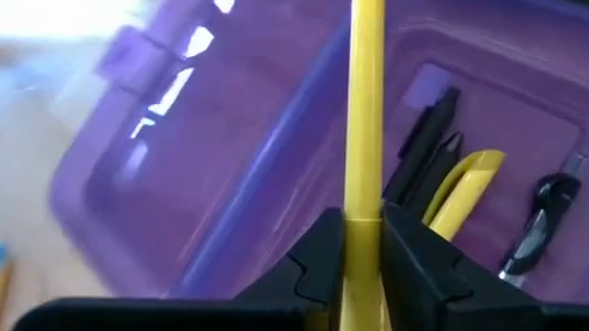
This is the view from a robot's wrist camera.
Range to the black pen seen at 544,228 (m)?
It's about 0.158 metres away.
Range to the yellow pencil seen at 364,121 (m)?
It's about 0.106 metres away.
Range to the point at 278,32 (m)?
It's about 0.242 metres away.
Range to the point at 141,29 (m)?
It's about 0.289 metres away.
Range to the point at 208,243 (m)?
It's about 0.219 metres away.
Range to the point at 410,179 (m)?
It's about 0.185 metres away.
